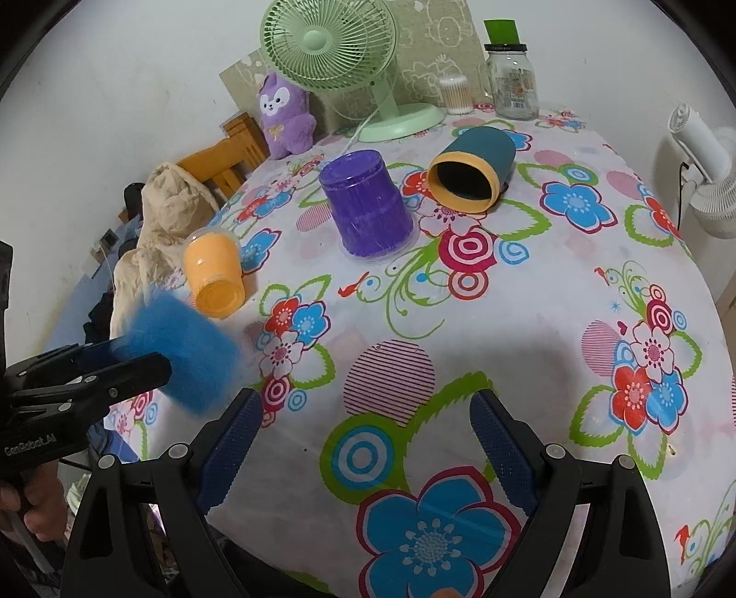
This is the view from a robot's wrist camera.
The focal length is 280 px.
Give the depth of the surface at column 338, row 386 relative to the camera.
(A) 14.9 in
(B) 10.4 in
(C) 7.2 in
C
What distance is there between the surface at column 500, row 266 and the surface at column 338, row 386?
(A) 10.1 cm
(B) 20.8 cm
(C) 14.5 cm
C
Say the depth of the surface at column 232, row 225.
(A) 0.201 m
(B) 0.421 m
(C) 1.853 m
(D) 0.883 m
B
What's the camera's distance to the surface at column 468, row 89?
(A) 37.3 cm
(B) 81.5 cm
A
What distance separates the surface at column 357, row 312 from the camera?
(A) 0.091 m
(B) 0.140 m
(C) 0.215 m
C
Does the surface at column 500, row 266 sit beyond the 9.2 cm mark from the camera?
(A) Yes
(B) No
A
